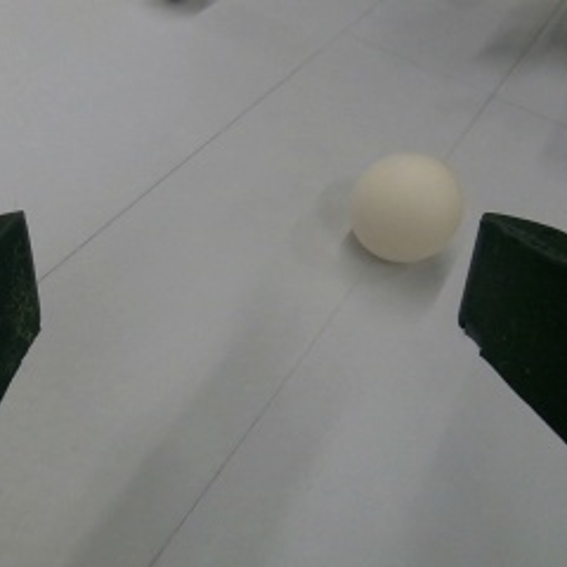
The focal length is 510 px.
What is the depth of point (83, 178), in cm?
21.7
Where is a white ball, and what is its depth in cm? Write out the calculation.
Position in the image: (407, 194)
Endpoints: (353, 207), (461, 207)
Apparent size = 461 - 353 = 108 px
Actual size ≈ 3.7 cm
Depth = focal length · actual size / apparent size = 510 · 3.7 / 108 = 17.5 cm
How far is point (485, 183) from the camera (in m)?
0.233
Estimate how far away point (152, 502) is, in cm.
14.3
